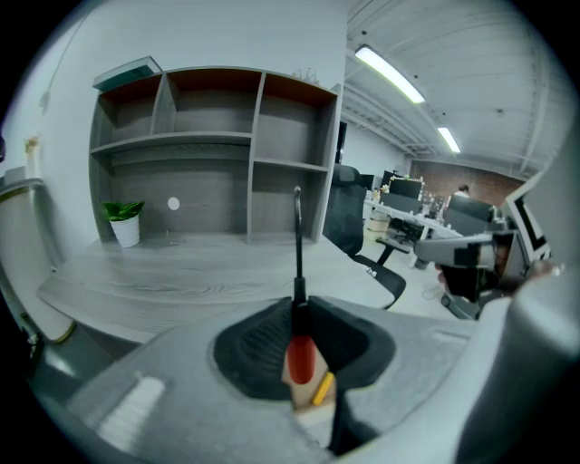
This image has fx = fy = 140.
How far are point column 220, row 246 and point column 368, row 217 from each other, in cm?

They're about 271.3 cm apart.

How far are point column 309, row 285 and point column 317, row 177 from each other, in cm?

They're about 39.1 cm apart.

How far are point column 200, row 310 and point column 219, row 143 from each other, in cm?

They're about 48.3 cm apart.

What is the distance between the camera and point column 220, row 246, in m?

0.405 m from the camera.

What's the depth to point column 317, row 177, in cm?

Around 50.4 cm.

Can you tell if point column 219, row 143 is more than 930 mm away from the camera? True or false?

False.

